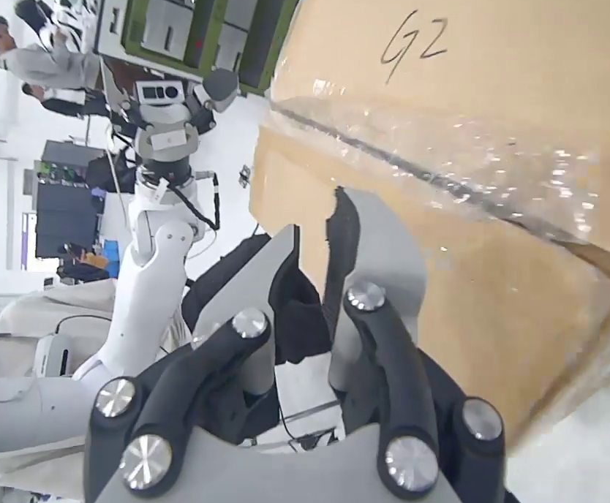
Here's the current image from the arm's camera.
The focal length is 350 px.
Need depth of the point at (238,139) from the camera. About 7.2 ft.
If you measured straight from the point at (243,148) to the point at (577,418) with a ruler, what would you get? About 6.9 ft.
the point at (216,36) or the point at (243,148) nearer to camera The point at (216,36).
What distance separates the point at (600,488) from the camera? About 0.9 ft.
